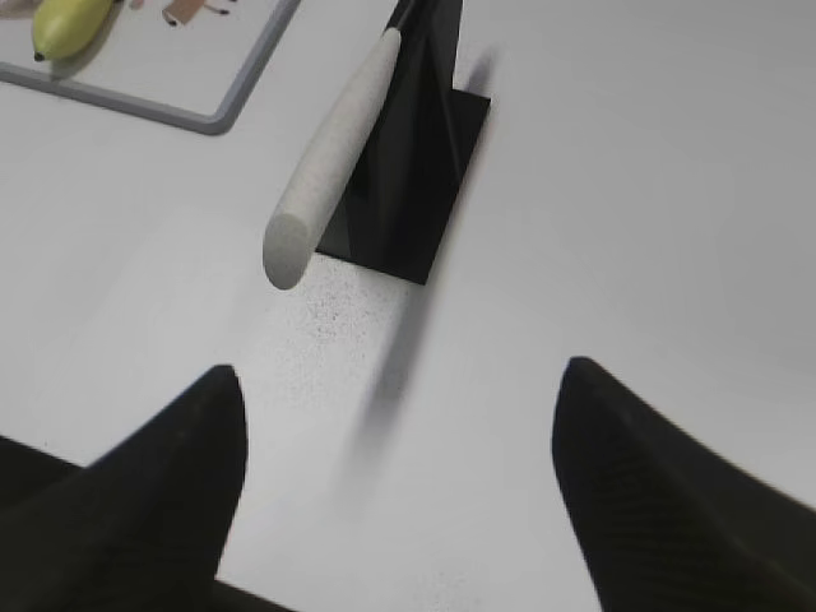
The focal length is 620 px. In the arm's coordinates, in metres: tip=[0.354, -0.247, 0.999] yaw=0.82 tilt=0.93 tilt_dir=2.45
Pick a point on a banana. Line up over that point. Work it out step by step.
Banana: at (66, 24)
Going straight down, the gripper lands at: (434, 545)
Offset right in the image ≈ -0.236 m
Offset up in the image ≈ 0.328 m
Image right, in the arm's axes = (cos(yaw), sin(yaw)) = (cos(0.82), sin(0.82)) = (0.682, 0.731)
Image up, in the arm's axes = (-sin(yaw), cos(yaw)) = (-0.731, 0.682)
Move = offset right * image right + offset up * image up = -0.236 * (0.682, 0.731) + 0.328 * (-0.731, 0.682) = (-0.401, 0.051) m
New position = tip + move = (0.354, -0.247) + (-0.401, 0.051) = (-0.047, -0.196) m
Distance to move = sqrt((-0.401)^2 + 0.051^2) = 0.404 m
Lined up before the move (within 0.02 m)? 0.404 >= 0.02, so no
